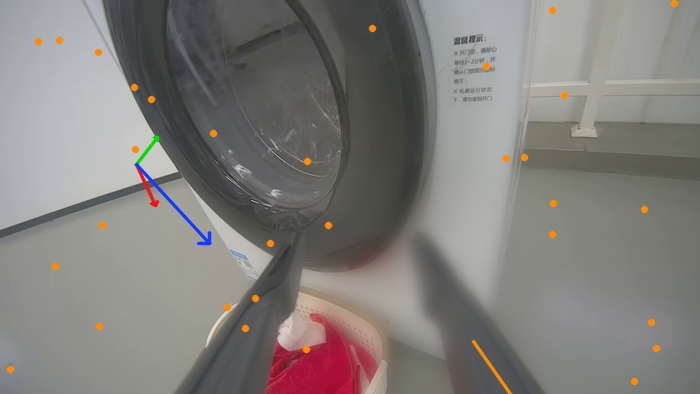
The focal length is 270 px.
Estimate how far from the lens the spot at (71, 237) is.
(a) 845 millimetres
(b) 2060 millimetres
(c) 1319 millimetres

c

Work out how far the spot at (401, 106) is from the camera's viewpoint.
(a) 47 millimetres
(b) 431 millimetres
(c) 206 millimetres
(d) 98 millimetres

c

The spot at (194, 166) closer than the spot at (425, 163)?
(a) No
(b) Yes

a

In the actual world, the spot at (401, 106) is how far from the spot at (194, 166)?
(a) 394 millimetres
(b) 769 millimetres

a

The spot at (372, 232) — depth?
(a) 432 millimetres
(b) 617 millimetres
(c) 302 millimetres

c

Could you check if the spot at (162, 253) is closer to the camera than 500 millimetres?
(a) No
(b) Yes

a

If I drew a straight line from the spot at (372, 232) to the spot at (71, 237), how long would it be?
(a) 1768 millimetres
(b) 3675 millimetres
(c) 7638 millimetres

a

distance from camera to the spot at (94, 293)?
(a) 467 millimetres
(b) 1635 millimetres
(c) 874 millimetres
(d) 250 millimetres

c

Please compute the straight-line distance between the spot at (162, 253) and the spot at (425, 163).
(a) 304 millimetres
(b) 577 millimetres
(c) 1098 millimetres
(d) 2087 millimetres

c

